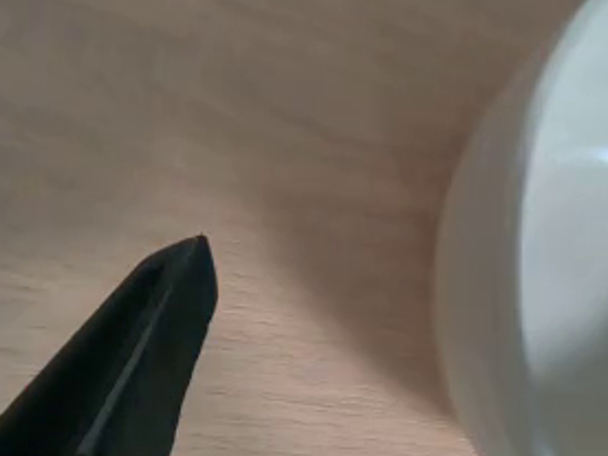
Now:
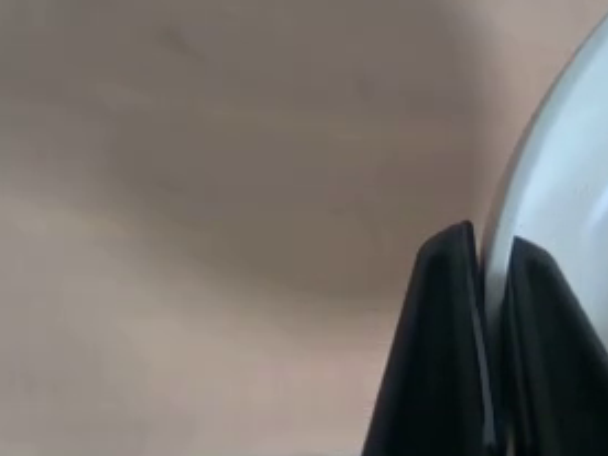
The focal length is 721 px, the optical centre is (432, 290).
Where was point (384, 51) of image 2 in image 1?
[488, 97]
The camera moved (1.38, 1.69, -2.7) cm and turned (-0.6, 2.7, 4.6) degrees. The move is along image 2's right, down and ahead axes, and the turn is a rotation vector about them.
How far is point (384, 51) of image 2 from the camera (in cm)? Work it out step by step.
Match in image 1: (488, 97)
Lens distortion: small
Without the rotation = (488, 97) rotated by (0.6, -2.7, -4.6) degrees = (438, 87)
Parallax in x = 438 − 384 = 54 px
Pixels from centre = 438 − 432 = 6 px
Depth = (focal length × move right − pixels from centre × move ahead) / parallax = (721 × 1.38 − 6 × (-2.7)) / 54 = (994.98 − (-16.2)) / 54 = 1011.18 / 54 = 18.7 cm
